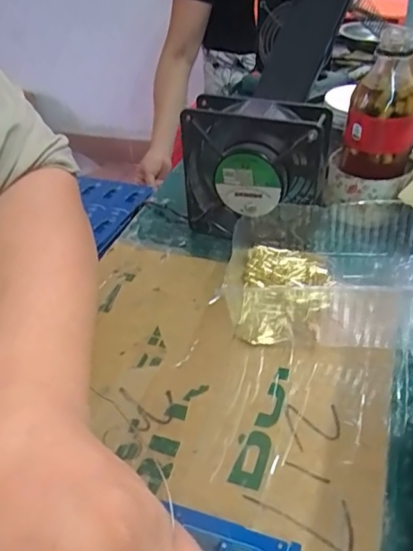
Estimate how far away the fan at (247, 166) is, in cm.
42.8
